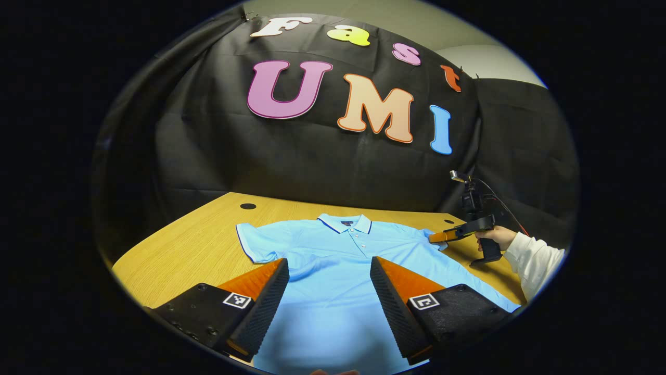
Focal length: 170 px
**Question:** How far off is the point at (x=242, y=154) from whoever took this picture? Round it. Use a full sentence.
**Answer:** From the look of it, the point at (x=242, y=154) is 58 centimeters from the camera.

**Question:** How far off is the point at (x=306, y=257) from whoever took this picture? Round it. Use a full sentence.
**Answer:** From the look of it, the point at (x=306, y=257) is 27 centimeters from the camera.

**Question:** How far off is the point at (x=255, y=192) from whoever took this picture? Round it. Use a full sentence.
**Answer:** From the look of it, the point at (x=255, y=192) is 64 centimeters from the camera.

**Question:** How far off is the point at (x=350, y=270) from whoever took this picture? Round it. Use a full sentence.
**Answer:** From the look of it, the point at (x=350, y=270) is 26 centimeters from the camera.

**Question:** How far off is the point at (x=336, y=264) from whoever took this picture? Round it. Use a full sentence.
**Answer:** From the look of it, the point at (x=336, y=264) is 27 centimeters from the camera.

**Question:** How far off is the point at (x=399, y=79) from whoever took this picture? Round it. Use a full sentence.
**Answer:** From the look of it, the point at (x=399, y=79) is 57 centimeters from the camera.

